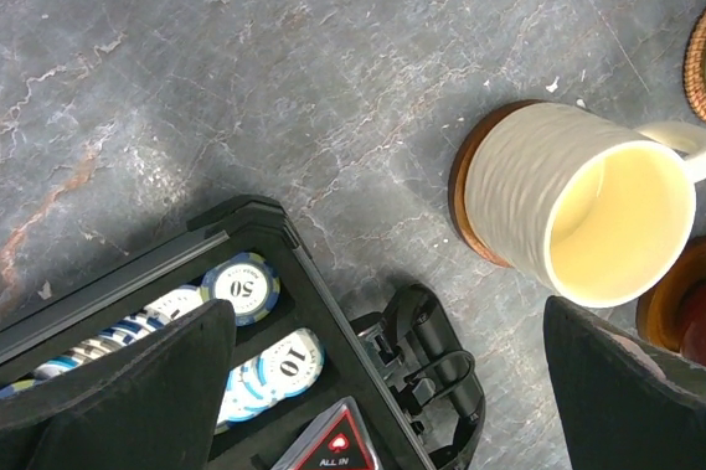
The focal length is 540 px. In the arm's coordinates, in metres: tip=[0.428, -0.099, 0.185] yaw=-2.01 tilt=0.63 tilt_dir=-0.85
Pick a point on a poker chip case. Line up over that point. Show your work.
Poker chip case: pixel (247, 226)
Going straight down, the gripper lands at: (301, 184)
Offset right in the picture ≈ -0.033 m
Offset up in the picture ≈ -0.008 m
Picture right, in the arm's axes = (cos(yaw), sin(yaw)) = (cos(-2.01), sin(-2.01)) = (-0.425, -0.905)
Picture up, in the arm's axes = (-sin(yaw), cos(yaw)) = (0.905, -0.425)
Move = offset right × picture right + offset up × picture up = -0.033 × (-0.425, -0.905) + (-0.008) × (0.905, -0.425) = (0.007, 0.033) m
Target = tip + move = (0.428, -0.099) + (0.007, 0.033) = (0.435, -0.066) m
Length of the move = √(0.007² + 0.033²) = 0.034 m
Lined up to begin with (within 0.02 m)? 0.034 ≥ 0.02, so no
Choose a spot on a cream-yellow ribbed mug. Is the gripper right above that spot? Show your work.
Cream-yellow ribbed mug: pixel (532, 191)
Going straight down, the gripper lands at: (301, 184)
Offset right in the picture ≈ 0.103 m
Offset up in the picture ≈ 0.006 m
Picture right, in the arm's axes = (cos(yaw), sin(yaw)) = (cos(-2.01), sin(-2.01)) = (-0.425, -0.905)
Picture up, in the arm's axes = (-sin(yaw), cos(yaw)) = (0.905, -0.425)
Move = offset right × picture right + offset up × picture up = 0.103 × (-0.425, -0.905) + 0.006 × (0.905, -0.425) = (-0.038, -0.096) m
Target = tip + move = (0.428, -0.099) + (-0.038, -0.096) = (0.390, -0.195) m
Length of the move = √((-0.038)² + (-0.096)²) = 0.103 m
Lined up (within 0.02 m)? 0.103 ≥ 0.02, so no
